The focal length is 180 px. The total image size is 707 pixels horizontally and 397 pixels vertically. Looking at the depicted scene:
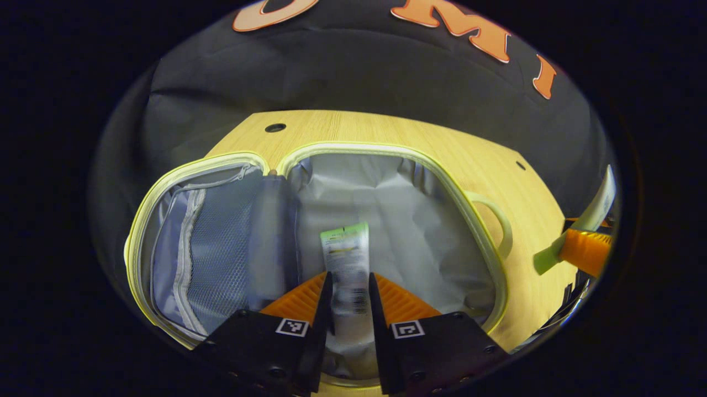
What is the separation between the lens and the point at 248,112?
441 mm

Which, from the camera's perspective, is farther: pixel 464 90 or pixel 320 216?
pixel 464 90

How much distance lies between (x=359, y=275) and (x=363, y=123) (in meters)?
0.42

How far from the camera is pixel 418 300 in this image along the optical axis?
8.8 cm

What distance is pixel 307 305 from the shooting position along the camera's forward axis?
0.277 ft

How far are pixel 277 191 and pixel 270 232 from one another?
0.161ft

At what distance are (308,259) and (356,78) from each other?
0.50 meters

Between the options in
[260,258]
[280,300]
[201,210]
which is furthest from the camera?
[201,210]

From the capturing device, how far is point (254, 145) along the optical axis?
0.33m

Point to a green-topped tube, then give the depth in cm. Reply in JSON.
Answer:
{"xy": [346, 259], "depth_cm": 14.2}

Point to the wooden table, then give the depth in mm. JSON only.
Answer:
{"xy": [386, 129], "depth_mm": 423}

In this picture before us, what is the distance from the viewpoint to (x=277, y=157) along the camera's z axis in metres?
0.30

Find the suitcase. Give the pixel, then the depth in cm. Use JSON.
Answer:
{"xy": [486, 259], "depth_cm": 14.4}

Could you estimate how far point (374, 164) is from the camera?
0.812ft

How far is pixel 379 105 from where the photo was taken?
1.485 feet

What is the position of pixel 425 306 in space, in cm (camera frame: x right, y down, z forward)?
(4.2, 7.0, 8.0)

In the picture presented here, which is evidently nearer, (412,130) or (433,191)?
(433,191)

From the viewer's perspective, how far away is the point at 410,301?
0.09 meters

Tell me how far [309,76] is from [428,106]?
36.2cm

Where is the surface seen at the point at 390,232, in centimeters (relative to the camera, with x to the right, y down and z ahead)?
(4.5, 4.3, 20.9)

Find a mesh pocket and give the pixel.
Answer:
(215, 248)
